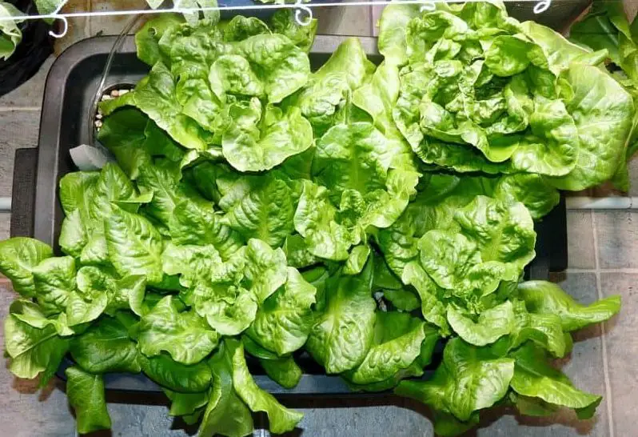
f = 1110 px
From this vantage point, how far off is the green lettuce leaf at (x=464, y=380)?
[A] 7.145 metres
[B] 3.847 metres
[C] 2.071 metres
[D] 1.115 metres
[D]
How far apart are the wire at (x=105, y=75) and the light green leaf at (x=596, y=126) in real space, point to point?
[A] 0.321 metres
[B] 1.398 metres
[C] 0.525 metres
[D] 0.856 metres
[C]
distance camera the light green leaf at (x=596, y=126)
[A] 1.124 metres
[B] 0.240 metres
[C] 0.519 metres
[A]
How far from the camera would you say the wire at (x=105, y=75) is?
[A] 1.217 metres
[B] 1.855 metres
[A]
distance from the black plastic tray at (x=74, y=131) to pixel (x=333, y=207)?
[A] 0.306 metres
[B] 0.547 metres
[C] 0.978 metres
[A]
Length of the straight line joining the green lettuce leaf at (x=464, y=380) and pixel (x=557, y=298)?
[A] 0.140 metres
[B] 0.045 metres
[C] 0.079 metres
[A]
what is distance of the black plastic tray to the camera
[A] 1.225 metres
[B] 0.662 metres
[A]
